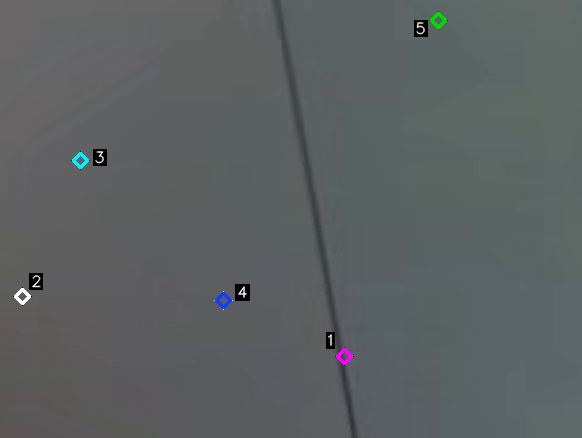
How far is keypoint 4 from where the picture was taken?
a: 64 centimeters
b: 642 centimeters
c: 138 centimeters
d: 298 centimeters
a

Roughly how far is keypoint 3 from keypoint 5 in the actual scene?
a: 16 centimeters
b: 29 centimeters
b

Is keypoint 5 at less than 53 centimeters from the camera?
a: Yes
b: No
b

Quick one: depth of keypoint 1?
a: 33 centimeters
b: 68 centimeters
b

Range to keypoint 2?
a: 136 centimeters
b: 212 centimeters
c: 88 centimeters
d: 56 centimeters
d

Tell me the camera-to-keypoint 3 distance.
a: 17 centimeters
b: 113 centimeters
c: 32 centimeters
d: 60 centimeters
d

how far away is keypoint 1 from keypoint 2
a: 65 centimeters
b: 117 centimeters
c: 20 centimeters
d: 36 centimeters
c

